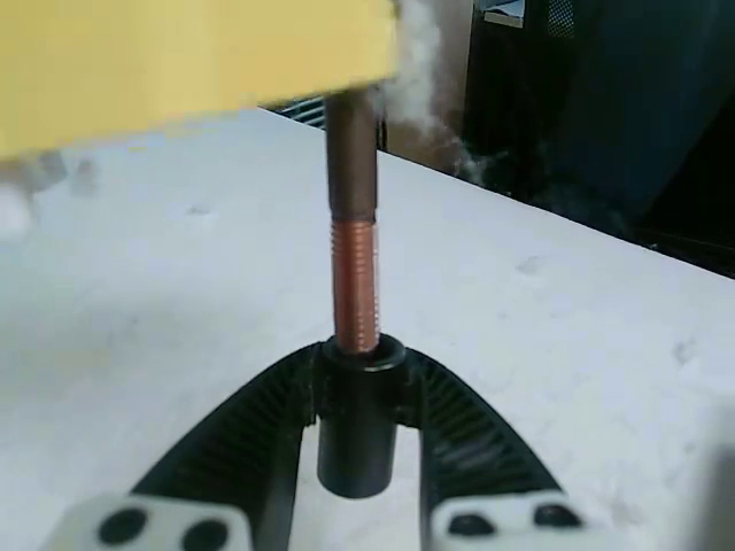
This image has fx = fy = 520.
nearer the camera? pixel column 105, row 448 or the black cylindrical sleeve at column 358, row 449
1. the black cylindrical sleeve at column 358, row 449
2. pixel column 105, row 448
1
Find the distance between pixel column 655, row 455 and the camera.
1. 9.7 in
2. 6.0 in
1
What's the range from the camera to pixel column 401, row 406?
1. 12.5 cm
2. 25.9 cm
1
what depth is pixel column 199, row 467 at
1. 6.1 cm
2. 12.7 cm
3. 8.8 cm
3
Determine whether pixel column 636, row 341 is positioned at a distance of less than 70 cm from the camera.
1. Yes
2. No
1
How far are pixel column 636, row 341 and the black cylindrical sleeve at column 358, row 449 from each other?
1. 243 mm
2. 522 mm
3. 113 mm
1
